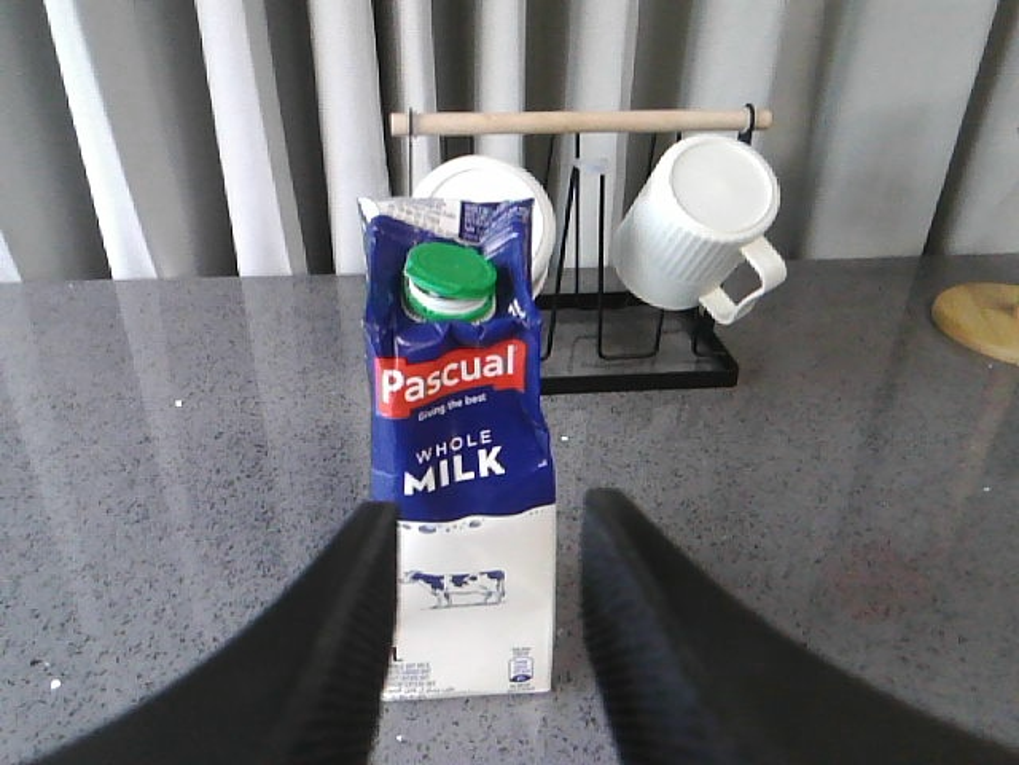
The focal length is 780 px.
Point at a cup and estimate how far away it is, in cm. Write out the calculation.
Position in the image: (698, 219)
Opposite edges: (668, 308), (761, 155)
Size in pixels = √((761 - 668)² + (308 - 155)²) = 179 px
True size ≈ 11.2 cm
Depth = focal length × true size / size in pixels = 780 × 11.2 / 179 = 48.8 cm
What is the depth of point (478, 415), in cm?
26.1
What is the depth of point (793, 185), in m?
0.72
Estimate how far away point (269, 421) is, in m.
0.50
